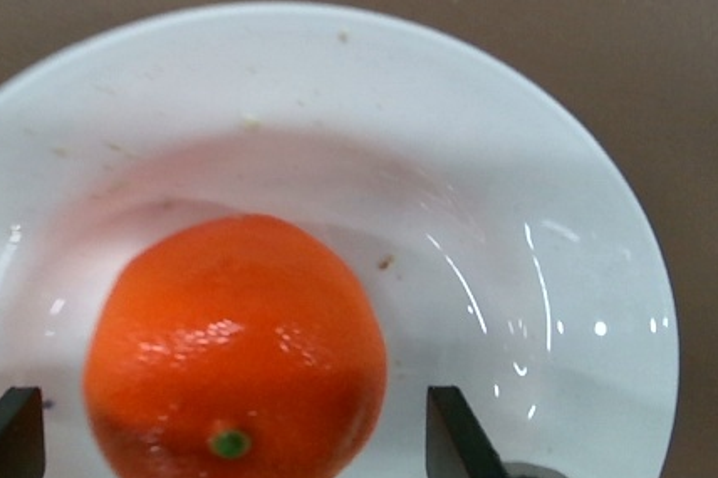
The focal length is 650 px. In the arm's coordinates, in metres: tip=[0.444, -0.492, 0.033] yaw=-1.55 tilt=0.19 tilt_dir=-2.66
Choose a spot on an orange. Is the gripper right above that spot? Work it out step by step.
Orange: at (237, 369)
Where the gripper would land: (236, 400)
Gap right in the image ≈ 0.000 m
Gap up in the image ≈ 0.021 m
Image right, in the arm's axes = (cos(yaw), sin(yaw)) = (cos(-1.55), sin(-1.55)) = (0.021, -1.000)
Image up, in the arm's axes = (-sin(yaw), cos(yaw)) = (1.000, 0.021)
Move = gap right × image right + gap up × image up = 0.000 × (0.021, -1.000) + 0.021 × (1.000, 0.021) = (0.021, 0.000) m
Goal = tip + move = (0.444, -0.492) + (0.021, 0.000) = (0.465, -0.492) m
Length of the move = √(0.021² + 0.000²) = 0.021 m
Lined up (within 0.02 m)? 0.021 ≥ 0.02, so no
